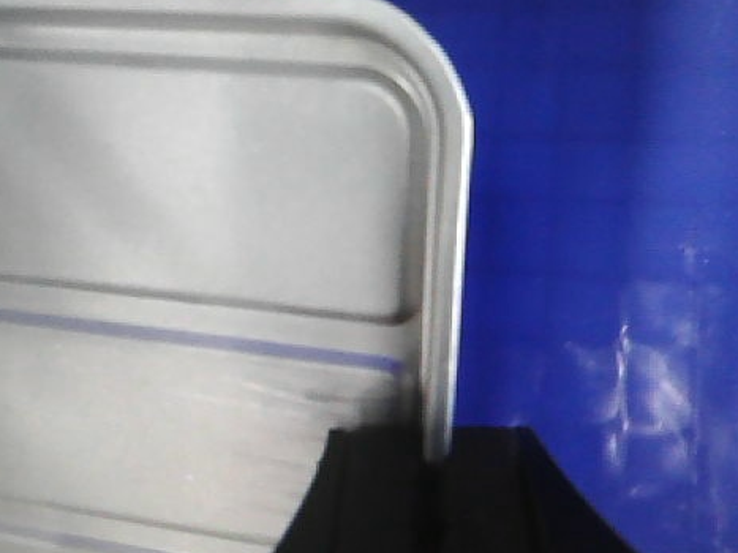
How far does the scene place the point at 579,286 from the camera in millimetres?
298

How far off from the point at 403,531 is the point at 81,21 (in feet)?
0.325

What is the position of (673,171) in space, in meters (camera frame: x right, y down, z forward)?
(0.119, -0.041, 0.300)

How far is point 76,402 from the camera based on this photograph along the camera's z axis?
5.91 inches

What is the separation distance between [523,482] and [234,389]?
0.060 metres

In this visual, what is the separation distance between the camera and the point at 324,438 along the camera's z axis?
13.4 centimetres

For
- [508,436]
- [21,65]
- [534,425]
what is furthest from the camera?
[534,425]

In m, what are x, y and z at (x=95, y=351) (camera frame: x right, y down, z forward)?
(-0.050, 0.014, 0.147)

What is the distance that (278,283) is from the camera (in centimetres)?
13.5

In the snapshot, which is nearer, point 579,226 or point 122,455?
point 122,455

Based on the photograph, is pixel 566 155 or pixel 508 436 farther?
pixel 566 155

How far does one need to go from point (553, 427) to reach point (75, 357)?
0.193 metres

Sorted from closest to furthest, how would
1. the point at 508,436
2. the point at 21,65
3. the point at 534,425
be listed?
1. the point at 508,436
2. the point at 21,65
3. the point at 534,425

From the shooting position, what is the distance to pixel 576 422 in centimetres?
28.9

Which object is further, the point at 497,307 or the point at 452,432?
the point at 497,307

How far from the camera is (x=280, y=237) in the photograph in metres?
0.134

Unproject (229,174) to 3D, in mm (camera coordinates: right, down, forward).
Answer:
(-24, -18, 135)

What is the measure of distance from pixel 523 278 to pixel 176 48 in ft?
0.645

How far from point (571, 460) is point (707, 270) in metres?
0.088

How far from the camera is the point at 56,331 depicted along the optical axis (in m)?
0.150

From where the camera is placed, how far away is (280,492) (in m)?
0.140

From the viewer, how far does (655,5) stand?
12.26 inches
